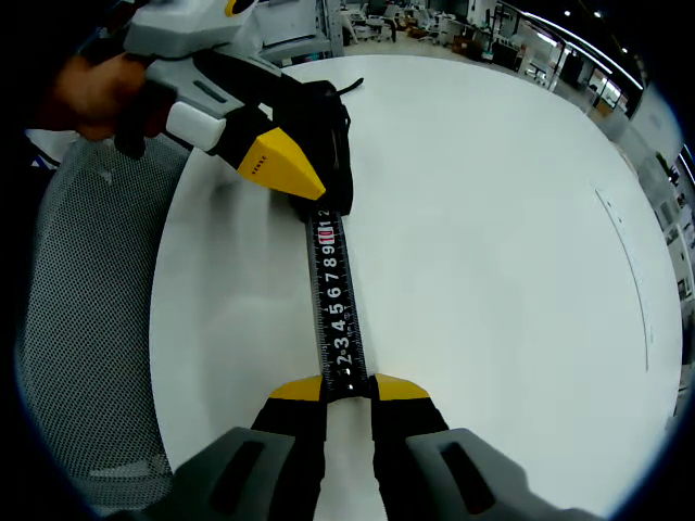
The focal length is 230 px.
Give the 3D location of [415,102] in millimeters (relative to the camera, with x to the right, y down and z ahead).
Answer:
(85, -217, 232)

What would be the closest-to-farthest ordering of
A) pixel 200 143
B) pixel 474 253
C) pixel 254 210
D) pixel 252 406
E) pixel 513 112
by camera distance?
pixel 200 143, pixel 252 406, pixel 474 253, pixel 254 210, pixel 513 112

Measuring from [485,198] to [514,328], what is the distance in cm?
11.1

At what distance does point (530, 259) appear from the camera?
0.473 feet

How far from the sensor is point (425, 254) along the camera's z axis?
15.1cm

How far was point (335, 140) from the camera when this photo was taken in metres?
0.12

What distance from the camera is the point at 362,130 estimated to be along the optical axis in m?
0.21

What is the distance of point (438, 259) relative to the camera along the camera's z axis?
0.15 meters

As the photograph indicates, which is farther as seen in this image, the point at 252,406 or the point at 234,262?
the point at 234,262

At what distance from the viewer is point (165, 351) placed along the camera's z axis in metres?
0.13

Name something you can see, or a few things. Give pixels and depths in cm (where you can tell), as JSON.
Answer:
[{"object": "blade", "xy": [332, 282], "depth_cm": 13.3}, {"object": "grey mesh seat", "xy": [87, 326]}]

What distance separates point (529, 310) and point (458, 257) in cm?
7.1

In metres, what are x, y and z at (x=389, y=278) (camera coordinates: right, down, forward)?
(0.025, 0.006, 0.147)

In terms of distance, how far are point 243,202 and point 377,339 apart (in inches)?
6.14

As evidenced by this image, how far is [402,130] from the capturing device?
20.5 cm

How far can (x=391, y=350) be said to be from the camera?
12.9 centimetres

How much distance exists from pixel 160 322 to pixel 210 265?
0.07 metres

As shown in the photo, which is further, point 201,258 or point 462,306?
point 201,258
